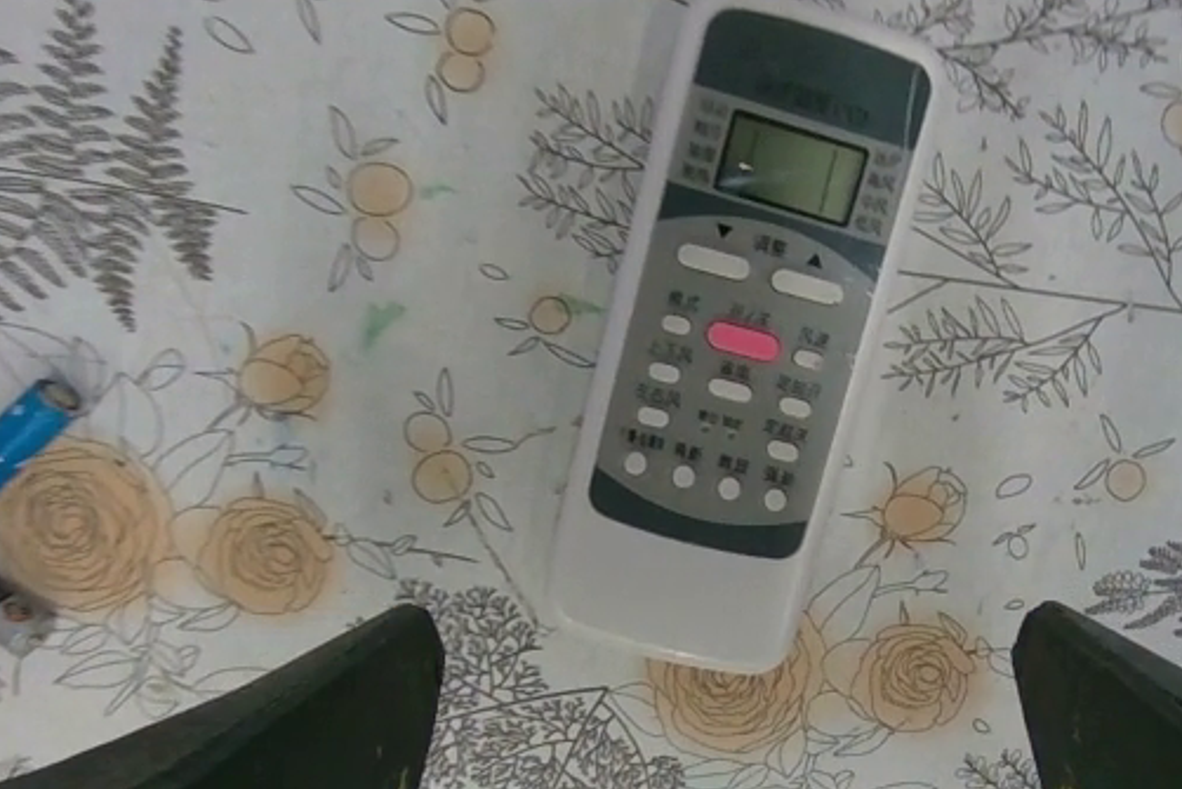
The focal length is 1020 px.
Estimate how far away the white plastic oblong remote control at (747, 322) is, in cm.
20.2
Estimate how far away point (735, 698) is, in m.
0.23
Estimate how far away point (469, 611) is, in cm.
22.5
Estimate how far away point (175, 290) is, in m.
0.21
